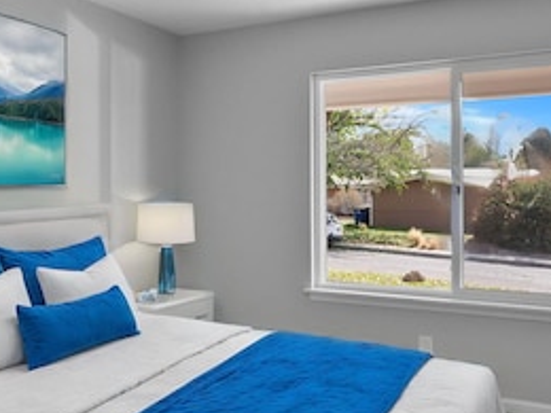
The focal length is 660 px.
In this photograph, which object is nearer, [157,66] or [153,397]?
[153,397]

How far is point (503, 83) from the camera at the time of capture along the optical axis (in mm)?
4221

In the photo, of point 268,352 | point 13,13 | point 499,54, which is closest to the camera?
point 268,352

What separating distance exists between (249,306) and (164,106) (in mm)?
1618

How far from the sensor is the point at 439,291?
4.39 meters

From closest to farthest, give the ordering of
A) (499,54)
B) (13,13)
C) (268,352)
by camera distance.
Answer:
(268,352), (13,13), (499,54)

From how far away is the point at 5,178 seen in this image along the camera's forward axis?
3.42 meters

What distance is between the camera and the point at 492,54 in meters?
4.15

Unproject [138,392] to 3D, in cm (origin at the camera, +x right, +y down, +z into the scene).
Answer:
(-51, 69, 234)

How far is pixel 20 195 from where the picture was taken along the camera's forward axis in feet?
11.6

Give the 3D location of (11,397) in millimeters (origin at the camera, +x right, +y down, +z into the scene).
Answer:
(-934, 674, 2197)

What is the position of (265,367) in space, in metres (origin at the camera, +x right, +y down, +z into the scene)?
(-0.05, 0.66, 2.69)

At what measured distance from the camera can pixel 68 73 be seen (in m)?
3.89

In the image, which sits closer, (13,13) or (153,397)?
(153,397)

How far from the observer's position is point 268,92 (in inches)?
188

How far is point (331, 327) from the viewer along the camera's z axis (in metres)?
4.59

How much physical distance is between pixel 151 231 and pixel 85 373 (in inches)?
75.0

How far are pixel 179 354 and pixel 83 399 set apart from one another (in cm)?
66

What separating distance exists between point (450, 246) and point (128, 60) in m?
2.48

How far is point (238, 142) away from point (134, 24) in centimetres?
112

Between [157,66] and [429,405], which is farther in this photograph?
[157,66]

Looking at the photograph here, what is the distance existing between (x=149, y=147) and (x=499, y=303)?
2544 millimetres

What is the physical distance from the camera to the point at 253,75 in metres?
4.82
